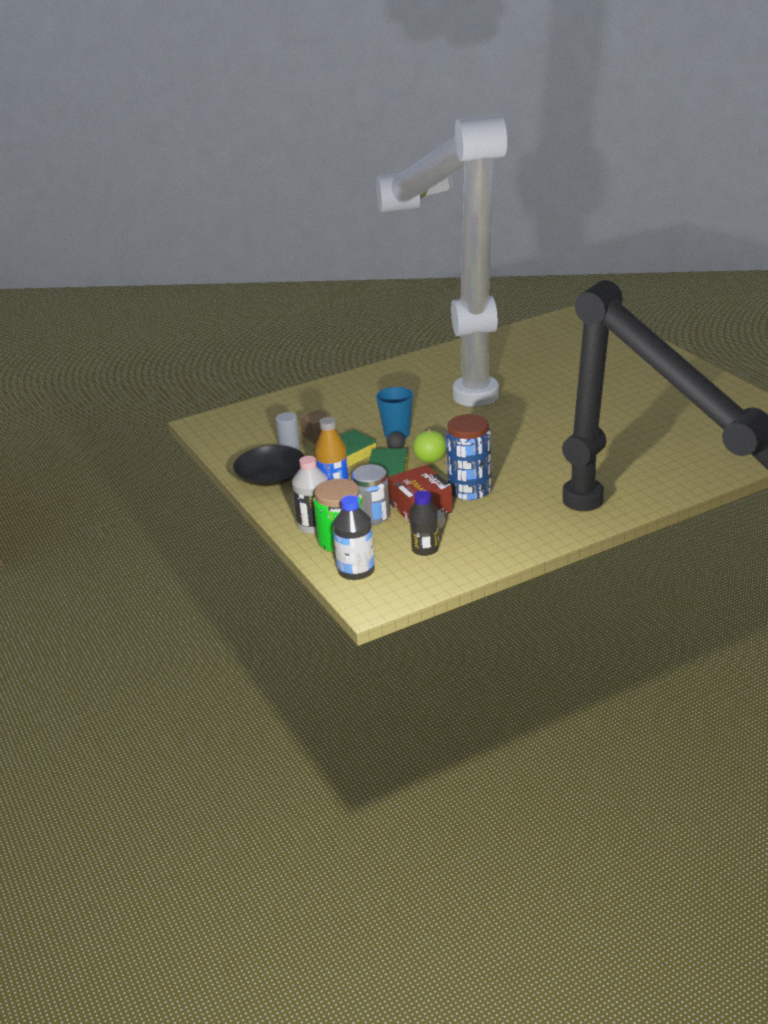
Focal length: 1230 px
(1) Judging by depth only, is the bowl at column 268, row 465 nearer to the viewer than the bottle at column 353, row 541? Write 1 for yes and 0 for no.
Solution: 0
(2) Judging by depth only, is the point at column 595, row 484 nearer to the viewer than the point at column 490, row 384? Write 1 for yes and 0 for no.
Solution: 1
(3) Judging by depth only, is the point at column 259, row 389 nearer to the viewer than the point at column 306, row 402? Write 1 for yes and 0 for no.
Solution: 0
